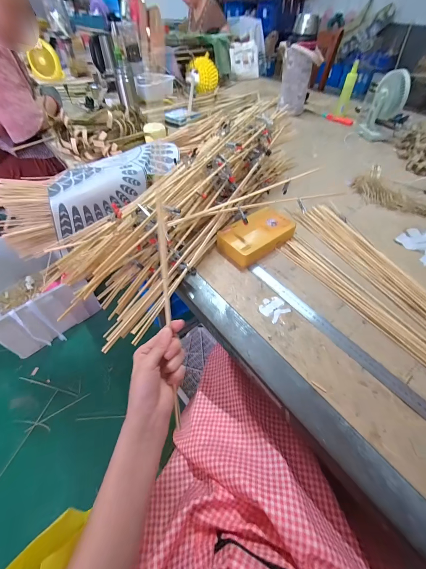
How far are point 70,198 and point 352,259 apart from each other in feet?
2.236

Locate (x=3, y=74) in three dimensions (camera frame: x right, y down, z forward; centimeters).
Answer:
(-77.4, -77.4, 90.0)

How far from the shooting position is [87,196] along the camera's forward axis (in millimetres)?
597

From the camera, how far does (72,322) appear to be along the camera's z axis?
1178 mm

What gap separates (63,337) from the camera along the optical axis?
1.131 metres

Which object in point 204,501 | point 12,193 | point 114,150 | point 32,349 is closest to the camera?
point 204,501

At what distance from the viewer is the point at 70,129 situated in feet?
2.889

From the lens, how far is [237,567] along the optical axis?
292 millimetres

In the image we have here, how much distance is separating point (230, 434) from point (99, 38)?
2.171 metres

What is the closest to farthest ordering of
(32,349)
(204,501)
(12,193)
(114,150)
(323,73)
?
(204,501)
(12,193)
(114,150)
(32,349)
(323,73)

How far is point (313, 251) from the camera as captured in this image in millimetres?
595

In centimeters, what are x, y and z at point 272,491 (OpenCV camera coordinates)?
(8.8, 30.3, 35.9)

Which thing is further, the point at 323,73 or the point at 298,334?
the point at 323,73

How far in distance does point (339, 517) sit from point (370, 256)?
497 millimetres

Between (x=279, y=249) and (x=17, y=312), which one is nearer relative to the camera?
(x=279, y=249)

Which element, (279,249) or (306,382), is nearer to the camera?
(306,382)

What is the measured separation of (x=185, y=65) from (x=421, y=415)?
72.55 inches

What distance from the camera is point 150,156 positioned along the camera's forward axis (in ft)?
2.295

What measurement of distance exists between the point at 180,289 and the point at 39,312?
2.669 ft

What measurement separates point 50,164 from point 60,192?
81.7cm

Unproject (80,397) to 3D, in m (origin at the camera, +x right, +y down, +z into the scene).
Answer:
(-0.533, 0.450, 0.979)

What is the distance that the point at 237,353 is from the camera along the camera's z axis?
0.436 meters

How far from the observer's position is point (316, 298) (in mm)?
507
